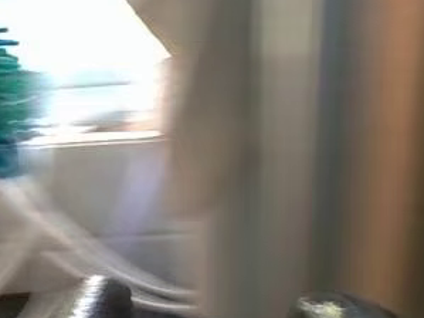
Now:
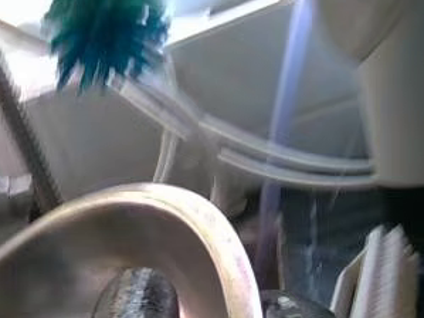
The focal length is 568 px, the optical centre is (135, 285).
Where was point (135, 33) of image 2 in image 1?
out of view
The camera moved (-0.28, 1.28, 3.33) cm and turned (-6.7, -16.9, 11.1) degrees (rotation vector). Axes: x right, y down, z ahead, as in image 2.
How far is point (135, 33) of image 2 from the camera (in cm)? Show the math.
Same point in image 1: out of view, so can't triangulate
Depth ≈ 25.6 cm
